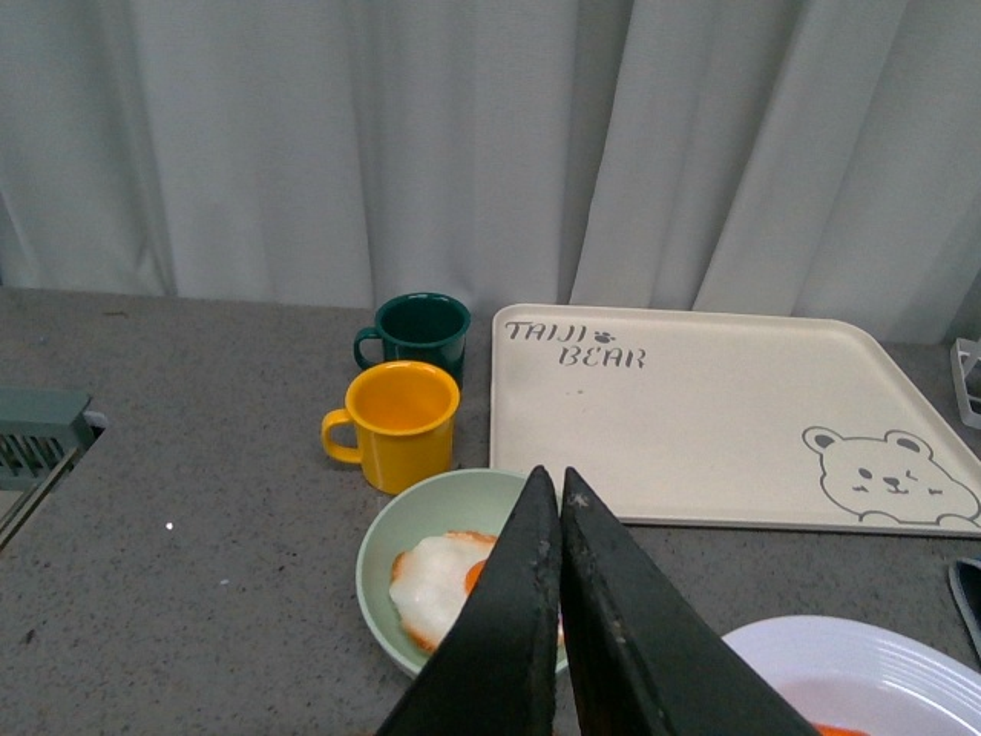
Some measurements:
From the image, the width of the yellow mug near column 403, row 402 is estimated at 9 cm.
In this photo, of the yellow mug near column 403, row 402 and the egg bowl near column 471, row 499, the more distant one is the yellow mug.
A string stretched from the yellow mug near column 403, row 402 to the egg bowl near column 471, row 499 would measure 10 cm.
